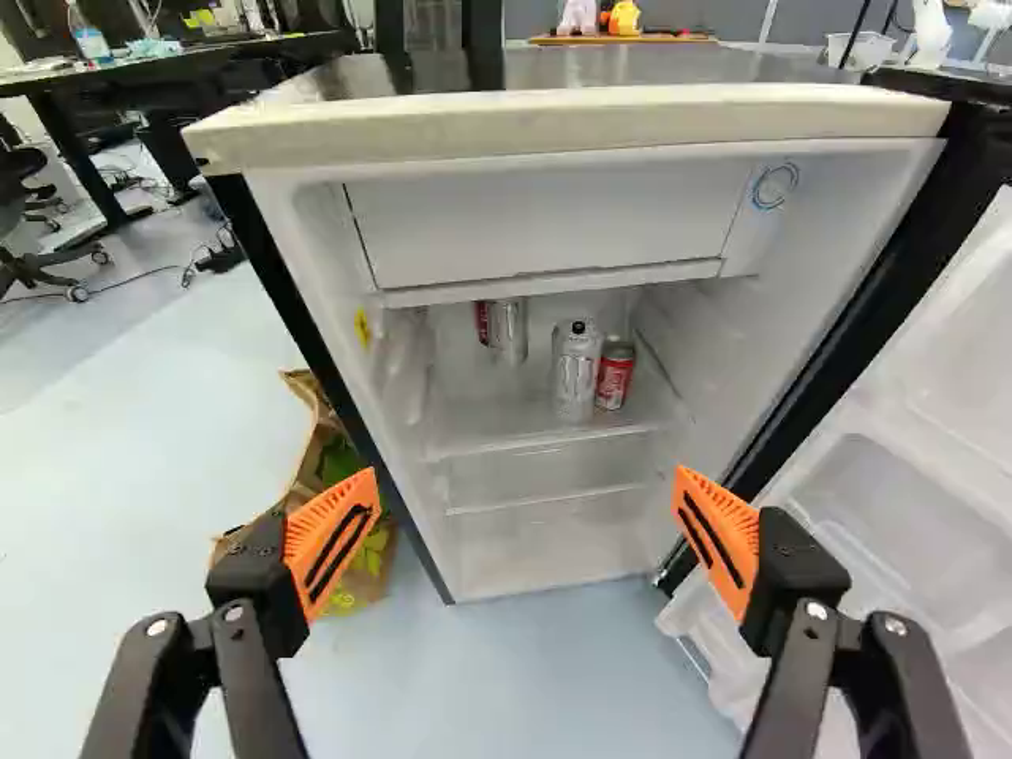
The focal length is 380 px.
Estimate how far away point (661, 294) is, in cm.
60.1
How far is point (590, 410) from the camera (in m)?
0.55
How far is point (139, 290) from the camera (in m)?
1.64
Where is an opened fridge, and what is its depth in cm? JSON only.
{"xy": [568, 130], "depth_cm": 19.7}
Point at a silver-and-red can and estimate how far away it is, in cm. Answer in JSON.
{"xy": [506, 329], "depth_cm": 58.6}
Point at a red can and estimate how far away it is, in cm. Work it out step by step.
Position in the image: (615, 375)
Opposite edges: (609, 410), (620, 338)
Size in the image = √((620 − 609)² + (410 − 338)²) = 73 px
Actual size ≈ 10.9 cm
Depth = focal length × actual size / size in the image = 380 × 10.9 / 73 = 56.7 cm
